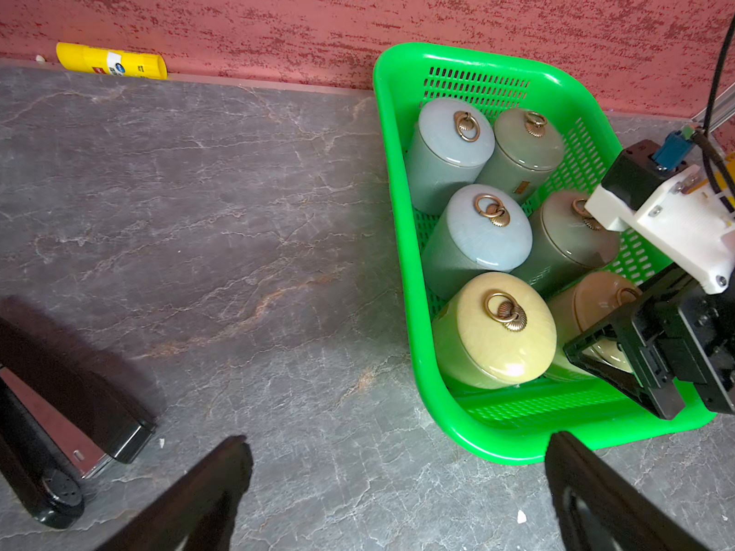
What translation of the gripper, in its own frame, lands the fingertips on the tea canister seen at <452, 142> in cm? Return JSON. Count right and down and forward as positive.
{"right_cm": 5.1, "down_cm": -6.0, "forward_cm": 24.4}
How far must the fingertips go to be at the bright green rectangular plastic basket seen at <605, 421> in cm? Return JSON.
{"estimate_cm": 18.5}
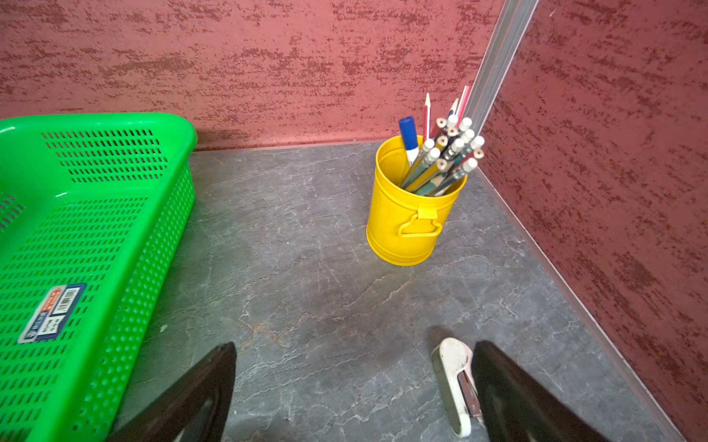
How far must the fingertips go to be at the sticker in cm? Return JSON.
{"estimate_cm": 34.5}
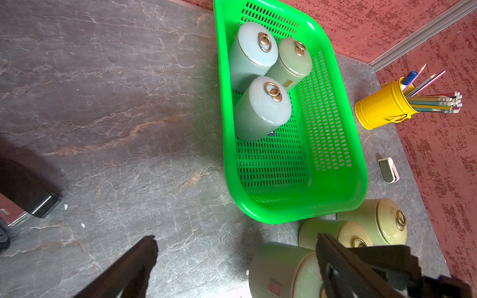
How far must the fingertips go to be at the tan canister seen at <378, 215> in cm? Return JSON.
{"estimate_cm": 33.3}
